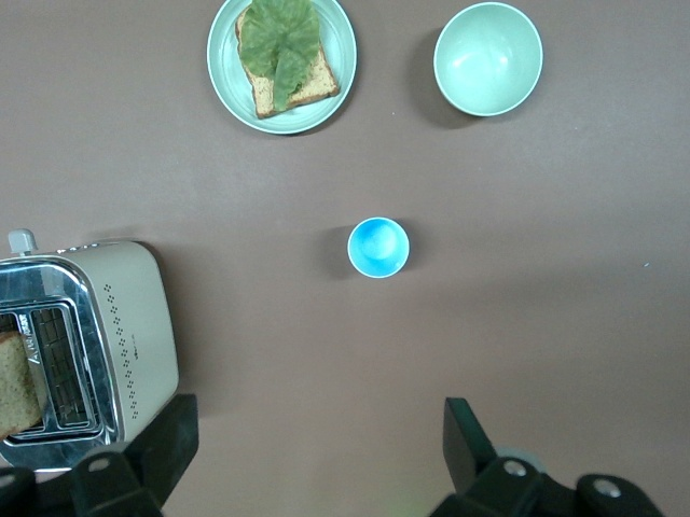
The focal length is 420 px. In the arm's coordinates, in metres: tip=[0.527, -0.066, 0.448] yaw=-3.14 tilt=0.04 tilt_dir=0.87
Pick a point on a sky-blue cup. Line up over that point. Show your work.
Sky-blue cup: pixel (377, 242)
Where the gripper would land: (349, 269)
Error right in the image ≈ 0.041 m
Error up in the image ≈ 0.040 m
Image right, in the arm's axes = (cos(yaw), sin(yaw)) = (cos(-3.14), sin(-3.14)) = (-1.000, -0.002)
Image up, in the arm's axes = (-sin(yaw), cos(yaw)) = (0.002, -1.000)
Move = error right * image right + error up * image up = 0.041 * (-1.000, -0.002) + 0.040 * (0.002, -1.000) = (-0.041, -0.040) m
Goal = tip + move = (0.527, -0.066) + (-0.041, -0.040) = (0.486, -0.106) m
Length of the move = sqrt((-0.041)^2 + (-0.040)^2) = 0.057 m
Lined up to begin with (within 0.02 m)? 0.057 >= 0.02, so no
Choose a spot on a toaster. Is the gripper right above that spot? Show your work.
Toaster: pixel (87, 306)
Where the gripper would land: (349, 269)
Error right in the image ≈ -0.276 m
Error up in the image ≈ -0.012 m
Image right, in the arm's axes = (cos(yaw), sin(yaw)) = (cos(-3.14), sin(-3.14)) = (-1.000, -0.002)
Image up, in the arm's axes = (-sin(yaw), cos(yaw)) = (0.002, -1.000)
Move = error right * image right + error up * image up = -0.276 * (-1.000, -0.002) + (-0.012) * (0.002, -1.000) = (0.276, 0.013) m
Goal = tip + move = (0.527, -0.066) + (0.276, 0.013) = (0.803, -0.053) m
Length of the move = sqrt(0.276^2 + 0.013^2) = 0.276 m
Lined up (within 0.02 m)? 0.276 >= 0.02, so no
